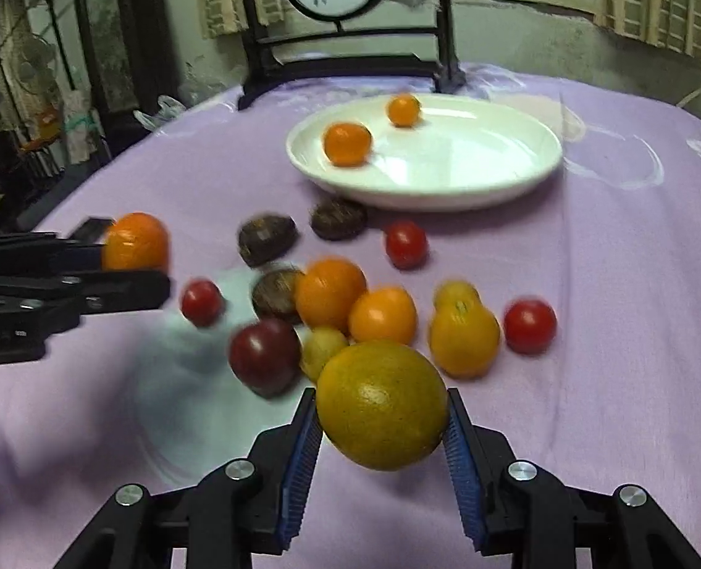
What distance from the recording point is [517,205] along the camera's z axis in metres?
0.287

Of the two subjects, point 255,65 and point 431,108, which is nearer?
point 431,108

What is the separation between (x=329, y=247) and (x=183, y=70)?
1.704 meters

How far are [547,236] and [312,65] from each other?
514mm

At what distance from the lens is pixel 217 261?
29.4 cm

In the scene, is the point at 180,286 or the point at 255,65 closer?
the point at 180,286

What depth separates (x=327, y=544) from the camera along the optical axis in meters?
0.138

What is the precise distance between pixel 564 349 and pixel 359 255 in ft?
0.498

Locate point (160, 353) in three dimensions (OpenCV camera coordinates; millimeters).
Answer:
(-130, 45, 234)

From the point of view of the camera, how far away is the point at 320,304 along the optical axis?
201 millimetres

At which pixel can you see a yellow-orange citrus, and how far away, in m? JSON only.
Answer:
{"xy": [381, 404], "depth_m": 0.094}

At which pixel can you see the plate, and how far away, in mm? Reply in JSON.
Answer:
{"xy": [474, 191], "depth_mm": 238}

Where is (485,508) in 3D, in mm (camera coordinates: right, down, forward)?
(26, 45, 63)

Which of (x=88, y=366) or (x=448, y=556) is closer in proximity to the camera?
(x=448, y=556)

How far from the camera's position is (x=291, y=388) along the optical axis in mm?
201

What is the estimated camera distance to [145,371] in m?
0.224

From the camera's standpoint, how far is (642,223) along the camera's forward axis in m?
0.244

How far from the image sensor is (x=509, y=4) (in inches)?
31.28

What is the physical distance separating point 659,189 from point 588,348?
0.226m
